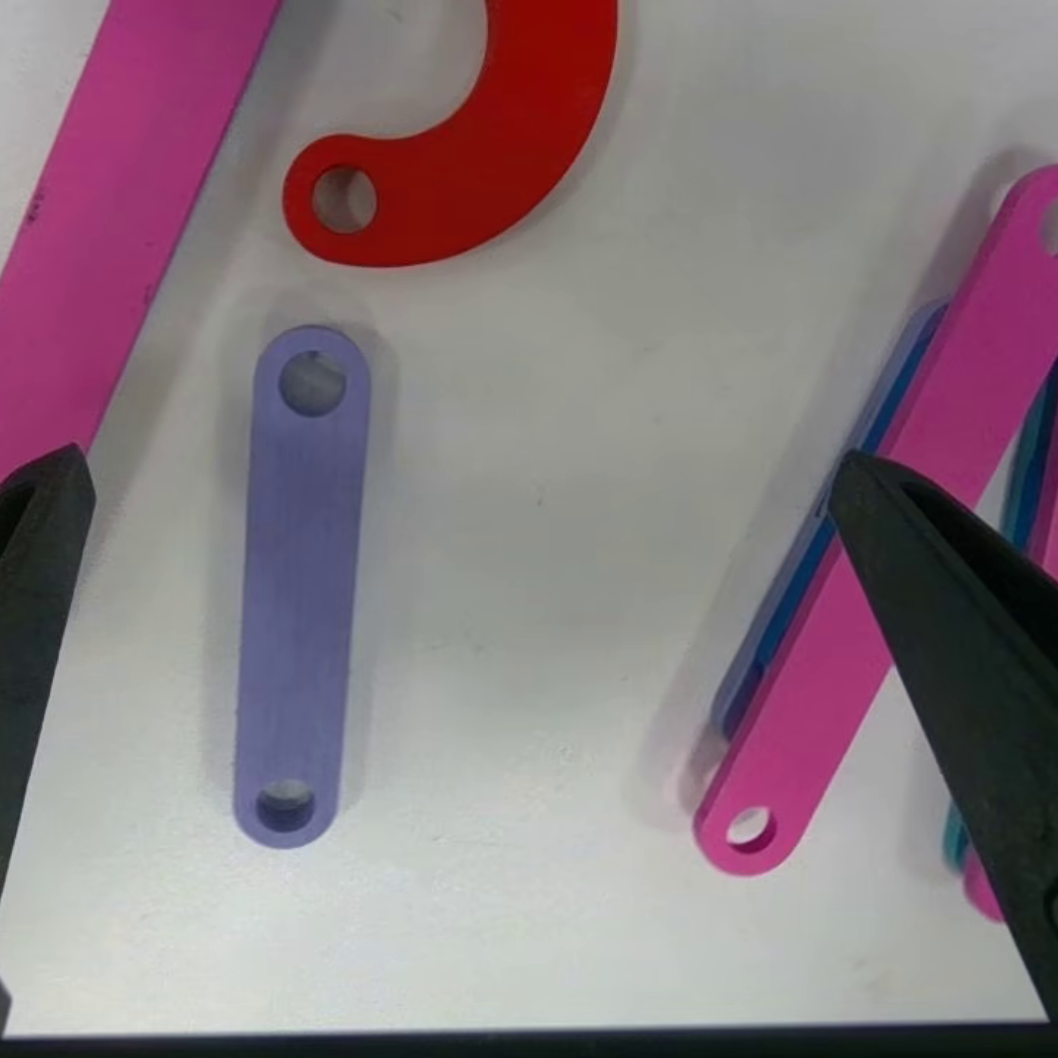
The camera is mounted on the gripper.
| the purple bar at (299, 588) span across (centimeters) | 2 |
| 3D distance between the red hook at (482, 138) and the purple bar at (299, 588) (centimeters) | 7 |
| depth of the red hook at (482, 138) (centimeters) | 14 |
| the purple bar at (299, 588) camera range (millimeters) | 151 |
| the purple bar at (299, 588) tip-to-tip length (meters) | 0.09 |
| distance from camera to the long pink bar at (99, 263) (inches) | 5 |
